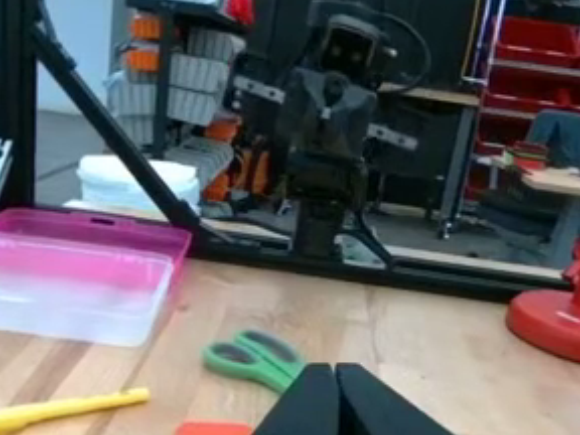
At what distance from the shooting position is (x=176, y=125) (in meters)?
2.906

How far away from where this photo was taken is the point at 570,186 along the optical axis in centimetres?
238.8

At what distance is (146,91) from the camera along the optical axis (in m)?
2.794

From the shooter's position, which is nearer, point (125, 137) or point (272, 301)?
point (272, 301)

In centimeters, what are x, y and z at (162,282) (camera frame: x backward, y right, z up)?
(-56.9, -11.3, -5.8)

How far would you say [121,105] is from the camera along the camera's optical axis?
109.79 inches

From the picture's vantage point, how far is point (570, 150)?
3.419m

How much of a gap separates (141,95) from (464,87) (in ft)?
7.541

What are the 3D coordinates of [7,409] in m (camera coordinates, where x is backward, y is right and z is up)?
(-0.389, -0.176, -0.119)

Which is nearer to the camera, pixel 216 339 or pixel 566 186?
pixel 216 339

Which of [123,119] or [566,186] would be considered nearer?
[566,186]

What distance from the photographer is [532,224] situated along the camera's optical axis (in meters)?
3.254

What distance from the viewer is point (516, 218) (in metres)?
3.305

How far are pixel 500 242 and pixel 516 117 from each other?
0.802 m

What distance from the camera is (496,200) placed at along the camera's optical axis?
3382mm

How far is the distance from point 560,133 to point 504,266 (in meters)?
2.952

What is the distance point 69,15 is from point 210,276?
3.596 metres

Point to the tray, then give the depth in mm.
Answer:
(55, 248), 625 mm
